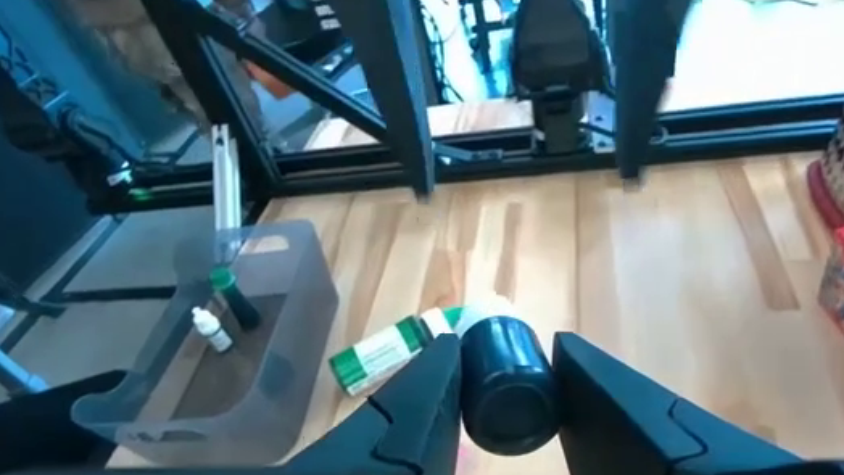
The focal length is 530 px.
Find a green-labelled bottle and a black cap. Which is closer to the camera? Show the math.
Green-labelled bottle: pixel (385, 355), depth ~ 40.5 cm
Black cap: pixel (508, 385), depth ~ 8.9 cm
Compare the depths: 8.9 < 40.5
Closer to the camera: black cap
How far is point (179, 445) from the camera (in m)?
0.360
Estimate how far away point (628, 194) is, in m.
0.521
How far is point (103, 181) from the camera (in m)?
0.689
